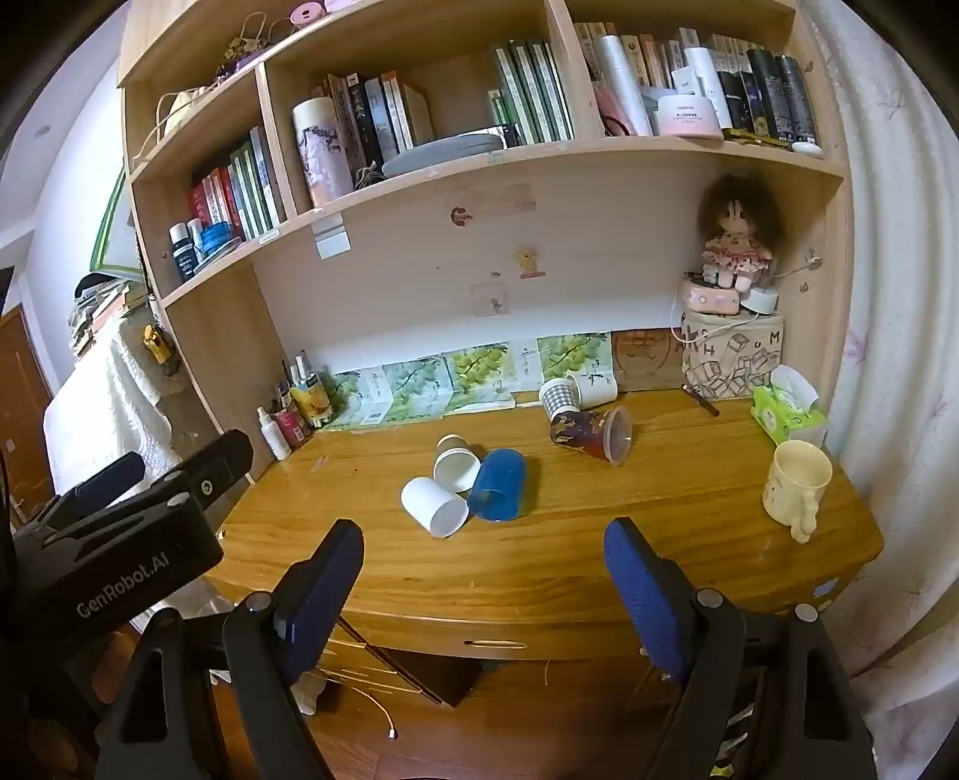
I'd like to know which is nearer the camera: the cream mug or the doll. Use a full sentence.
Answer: Between the cream mug and the doll, the lens is nearest to the cream mug.
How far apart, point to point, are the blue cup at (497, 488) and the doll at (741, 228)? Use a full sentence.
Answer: As the crow flies, the blue cup at (497, 488) to the doll at (741, 228) is 58.4 cm.
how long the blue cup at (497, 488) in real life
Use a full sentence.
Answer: The maximum extent of the blue cup at (497, 488) is roughly 10.1 cm.
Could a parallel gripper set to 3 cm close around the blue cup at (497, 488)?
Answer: No
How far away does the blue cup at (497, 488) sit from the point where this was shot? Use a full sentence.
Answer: Looking through the camera, the blue cup at (497, 488) is about 46.4 cm away.
